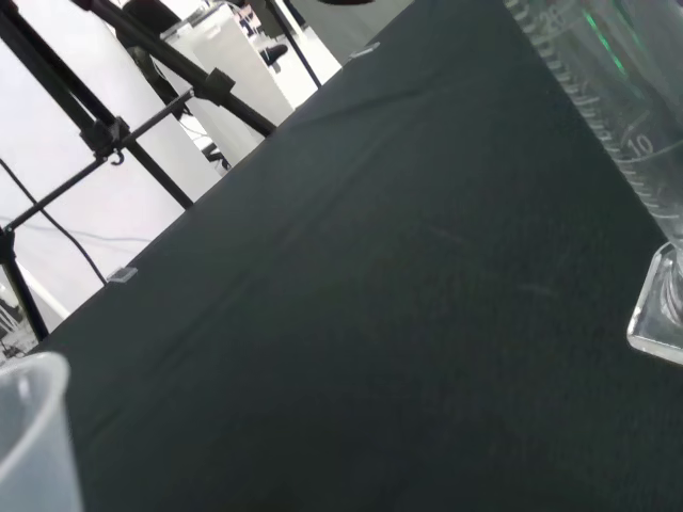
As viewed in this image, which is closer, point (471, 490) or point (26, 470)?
point (26, 470)

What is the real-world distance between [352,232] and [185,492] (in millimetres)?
199

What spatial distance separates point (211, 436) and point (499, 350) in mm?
157

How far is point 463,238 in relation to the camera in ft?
1.176

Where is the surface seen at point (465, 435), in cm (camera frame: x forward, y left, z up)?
(24.6, -4.6, -6.7)

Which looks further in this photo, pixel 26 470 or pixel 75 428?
pixel 75 428

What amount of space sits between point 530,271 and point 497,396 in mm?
75

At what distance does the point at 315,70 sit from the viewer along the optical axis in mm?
4453

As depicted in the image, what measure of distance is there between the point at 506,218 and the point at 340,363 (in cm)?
11.9

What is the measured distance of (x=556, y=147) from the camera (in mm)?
383

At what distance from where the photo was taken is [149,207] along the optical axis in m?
2.659

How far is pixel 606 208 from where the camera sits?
31.1 centimetres

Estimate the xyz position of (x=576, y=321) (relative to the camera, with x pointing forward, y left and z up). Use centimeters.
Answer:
(26.3, -9.3, -2.6)

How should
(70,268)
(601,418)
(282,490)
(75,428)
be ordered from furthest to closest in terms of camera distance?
1. (70,268)
2. (75,428)
3. (282,490)
4. (601,418)

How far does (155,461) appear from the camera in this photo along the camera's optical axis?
34.8 centimetres

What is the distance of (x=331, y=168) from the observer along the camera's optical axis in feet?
1.849

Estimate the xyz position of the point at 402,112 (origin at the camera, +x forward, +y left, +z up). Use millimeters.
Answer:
(580, -52, 129)

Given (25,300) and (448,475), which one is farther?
(25,300)

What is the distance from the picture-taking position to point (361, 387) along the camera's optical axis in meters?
0.303

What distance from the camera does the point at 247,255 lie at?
0.510 meters

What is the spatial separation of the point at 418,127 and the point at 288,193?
128 millimetres

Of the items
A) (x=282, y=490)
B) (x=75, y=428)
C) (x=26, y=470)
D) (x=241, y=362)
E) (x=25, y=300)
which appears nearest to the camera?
(x=26, y=470)

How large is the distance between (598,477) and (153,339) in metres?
0.349
